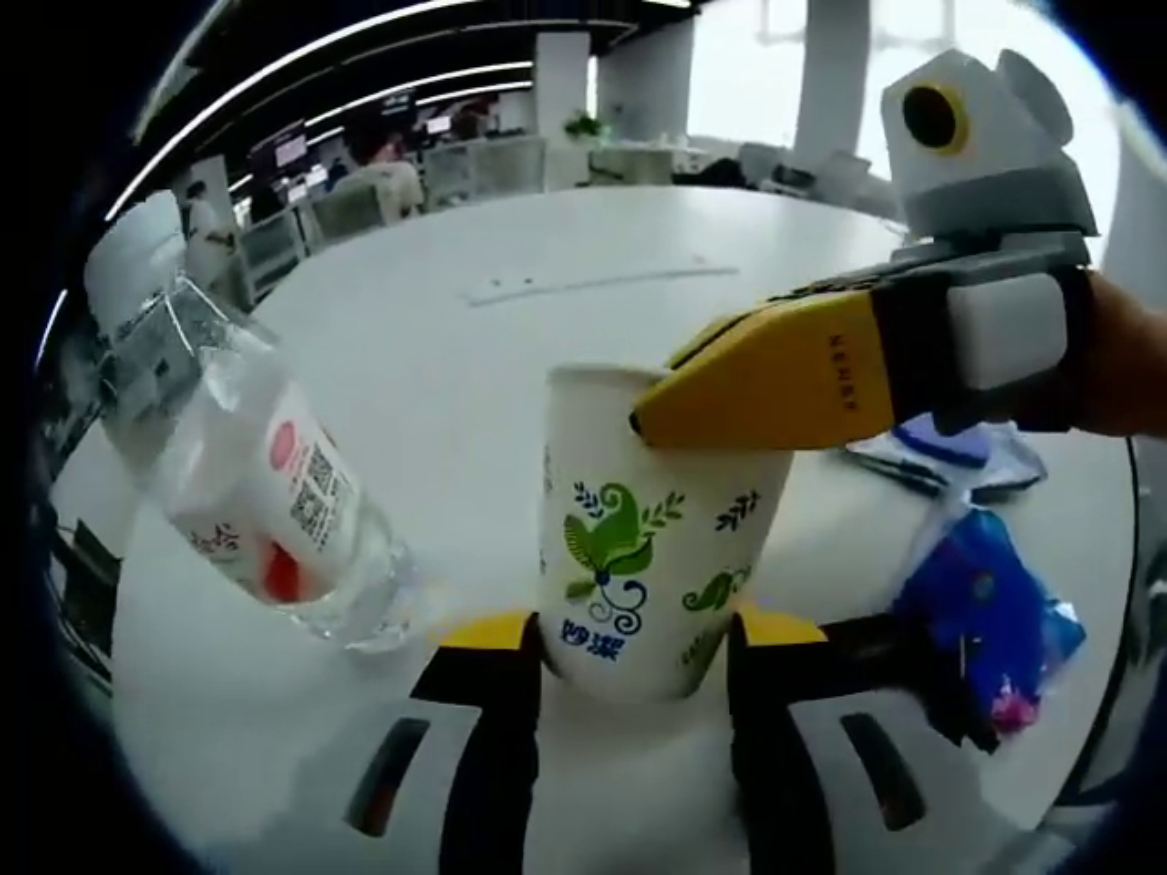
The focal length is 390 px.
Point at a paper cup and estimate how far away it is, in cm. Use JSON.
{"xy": [653, 536], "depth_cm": 8.1}
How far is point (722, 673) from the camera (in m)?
0.13
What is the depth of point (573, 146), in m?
2.56
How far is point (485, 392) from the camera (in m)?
0.24
